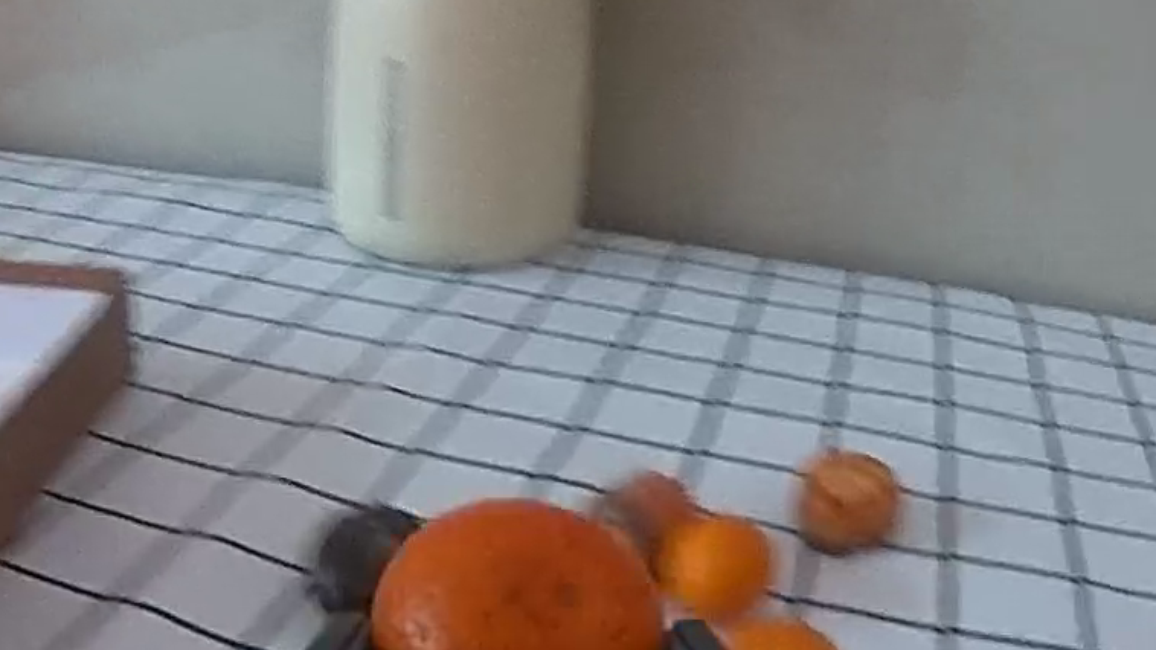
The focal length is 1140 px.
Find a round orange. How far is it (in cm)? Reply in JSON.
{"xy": [519, 635], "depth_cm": 11.8}
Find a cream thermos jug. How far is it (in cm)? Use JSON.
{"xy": [459, 37], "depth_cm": 51.8}
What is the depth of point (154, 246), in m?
0.577
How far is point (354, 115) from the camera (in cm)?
55.2
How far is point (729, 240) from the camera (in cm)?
63.0
